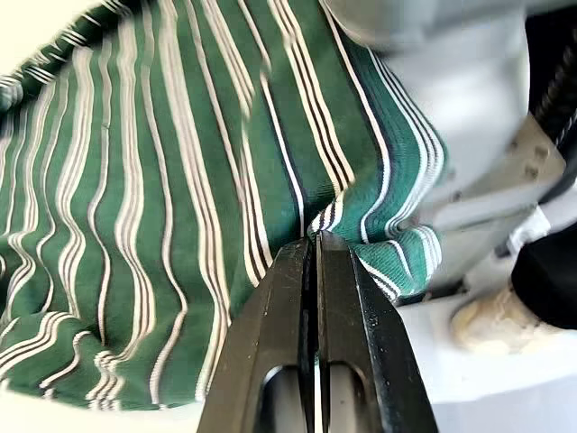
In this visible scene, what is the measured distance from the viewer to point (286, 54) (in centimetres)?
11.7

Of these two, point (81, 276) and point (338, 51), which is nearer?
point (338, 51)

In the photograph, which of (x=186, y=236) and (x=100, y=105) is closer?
(x=186, y=236)

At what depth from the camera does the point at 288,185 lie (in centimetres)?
10.4

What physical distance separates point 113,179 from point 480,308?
65.1cm

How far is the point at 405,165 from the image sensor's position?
9.7cm

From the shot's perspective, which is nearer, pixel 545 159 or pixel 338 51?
pixel 338 51

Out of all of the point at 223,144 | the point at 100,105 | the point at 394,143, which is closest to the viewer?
the point at 394,143

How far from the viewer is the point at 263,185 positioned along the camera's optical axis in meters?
0.106

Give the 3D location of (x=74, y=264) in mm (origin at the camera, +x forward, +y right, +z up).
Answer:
(156, -128, -19)

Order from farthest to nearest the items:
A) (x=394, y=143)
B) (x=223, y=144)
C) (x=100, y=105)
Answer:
(x=100, y=105) > (x=223, y=144) > (x=394, y=143)

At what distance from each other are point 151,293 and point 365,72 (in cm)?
13.5

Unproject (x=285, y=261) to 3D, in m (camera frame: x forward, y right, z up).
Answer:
(0.081, -0.004, -0.009)

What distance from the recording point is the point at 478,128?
15.2 cm

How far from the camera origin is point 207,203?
13.1 centimetres

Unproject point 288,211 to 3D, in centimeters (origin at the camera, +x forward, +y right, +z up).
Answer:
(10.2, -0.4, 0.8)

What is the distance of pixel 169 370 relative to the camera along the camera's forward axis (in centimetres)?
10.7

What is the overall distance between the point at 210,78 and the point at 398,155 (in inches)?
4.26

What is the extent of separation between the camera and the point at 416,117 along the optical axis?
0.098 m

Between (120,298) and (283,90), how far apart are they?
0.126 metres

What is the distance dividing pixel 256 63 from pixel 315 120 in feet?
0.153

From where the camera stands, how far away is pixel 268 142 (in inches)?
4.35
